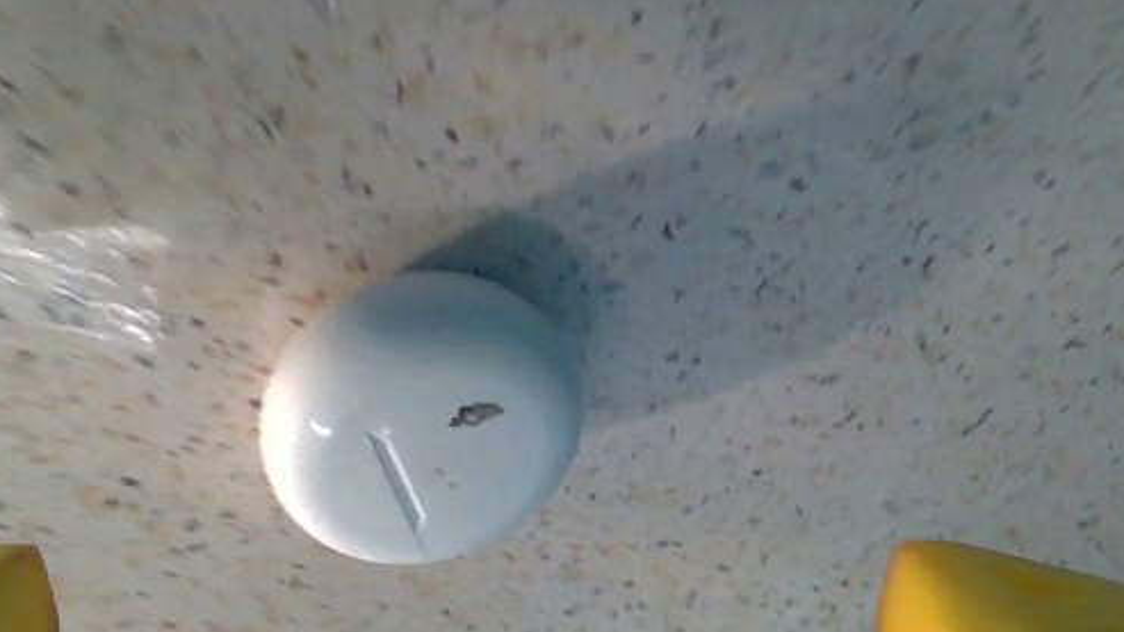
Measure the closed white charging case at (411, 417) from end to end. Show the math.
Real size ≈ 4.7 cm
Edges: (261, 417), (580, 417)
Size in the image = 580 - 261 = 319 px
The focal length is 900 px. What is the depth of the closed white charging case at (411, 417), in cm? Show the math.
Distance from the camera = focal length · real size / size in the image = 900 · 4.7 / 319 = 13.3 cm
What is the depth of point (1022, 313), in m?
0.170
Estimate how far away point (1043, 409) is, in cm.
18.6
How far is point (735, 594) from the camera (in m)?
0.195
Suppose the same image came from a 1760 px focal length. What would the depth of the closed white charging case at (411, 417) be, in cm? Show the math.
Distance from the camera = focal length · real size / size in the image = 1760 · 4.7 / 319 = 25.9 cm
